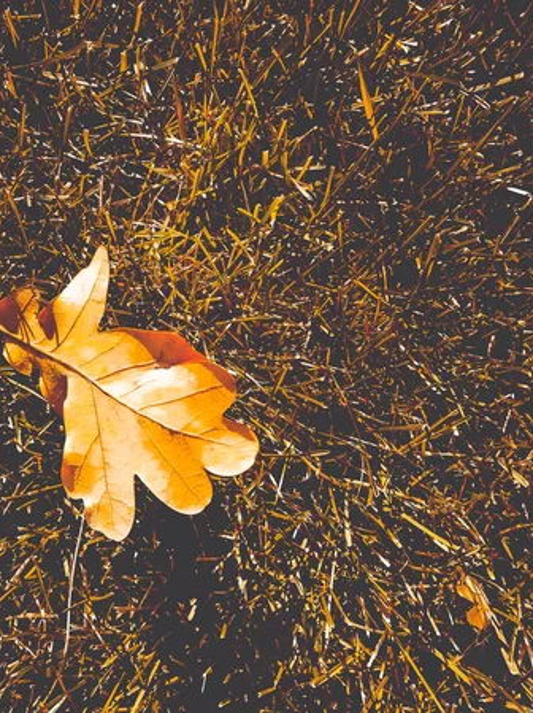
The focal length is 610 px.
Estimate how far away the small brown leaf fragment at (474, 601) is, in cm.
26.7
